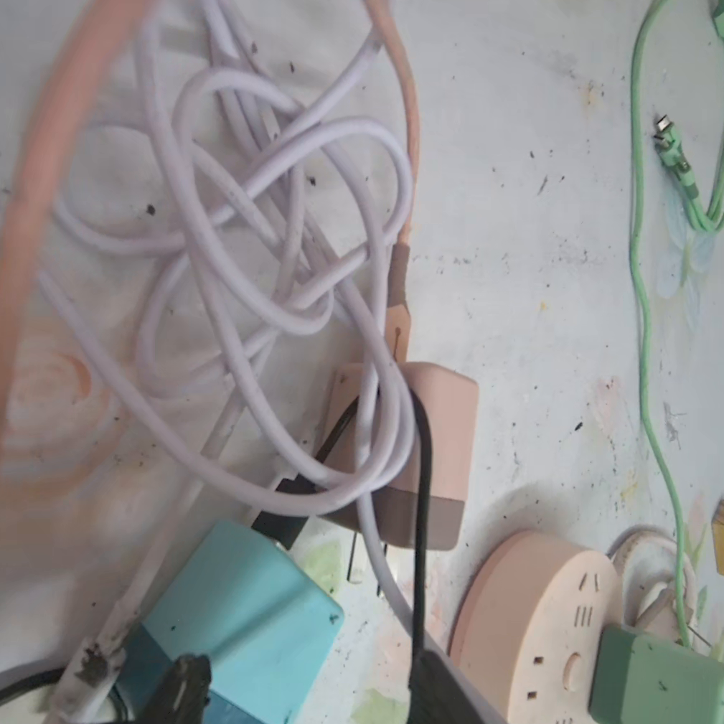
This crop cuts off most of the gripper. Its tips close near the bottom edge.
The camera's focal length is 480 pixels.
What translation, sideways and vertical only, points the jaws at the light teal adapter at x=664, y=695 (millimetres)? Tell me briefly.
Roughly 148 mm right and 101 mm down.

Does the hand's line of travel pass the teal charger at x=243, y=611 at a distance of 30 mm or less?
yep

